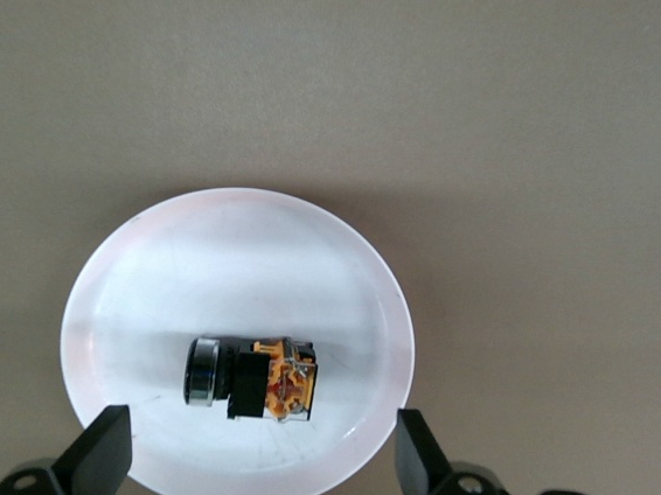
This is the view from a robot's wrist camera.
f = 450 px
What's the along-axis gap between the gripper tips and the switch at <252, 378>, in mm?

Close to 62 millimetres.

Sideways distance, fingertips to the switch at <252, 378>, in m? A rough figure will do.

0.01 metres to the left.

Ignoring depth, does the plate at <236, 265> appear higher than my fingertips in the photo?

Yes.

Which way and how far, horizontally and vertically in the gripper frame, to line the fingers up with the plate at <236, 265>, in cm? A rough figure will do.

To center the plate at <236, 265> on the tool axis, the gripper moves 2 centimetres to the left and 4 centimetres up.

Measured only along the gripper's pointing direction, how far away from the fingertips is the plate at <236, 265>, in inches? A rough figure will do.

About 3 inches.

